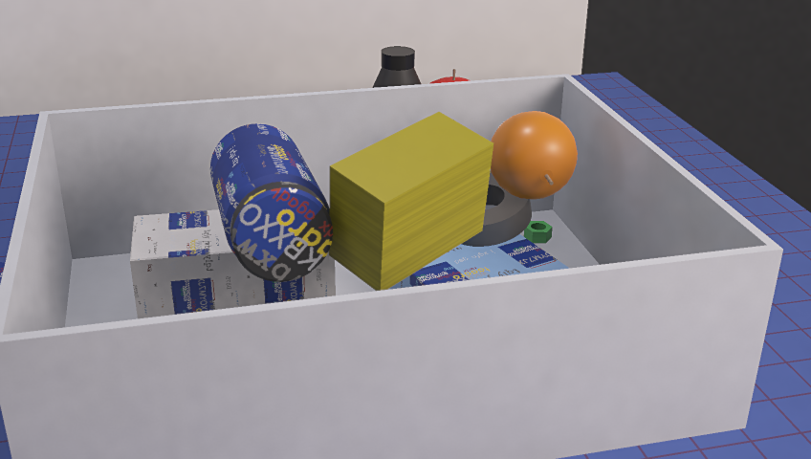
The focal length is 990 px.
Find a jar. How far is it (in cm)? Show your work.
Location: (270, 204)
Edges: (223, 225), (315, 180)
Size in the image = √((315 − 223)² + (225 − 180)²) = 102 px
Actual size ≈ 5.7 cm
Depth = focal length × actual size / size in the image = 990 × 5.7 / 102 = 55.3 cm
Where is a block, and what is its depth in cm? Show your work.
Location: (408, 199)
Edges: (332, 240), (491, 161)
Size in the image = √((491 − 332)² + (240 − 161)²) = 178 px
Actual size ≈ 10.2 cm
Depth = focal length × actual size / size in the image = 990 × 10.2 / 178 = 56.7 cm
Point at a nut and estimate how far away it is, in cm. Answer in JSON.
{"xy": [538, 231], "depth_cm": 77.4}
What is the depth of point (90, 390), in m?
0.463
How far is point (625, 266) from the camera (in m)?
0.508
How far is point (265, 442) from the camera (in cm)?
50.2
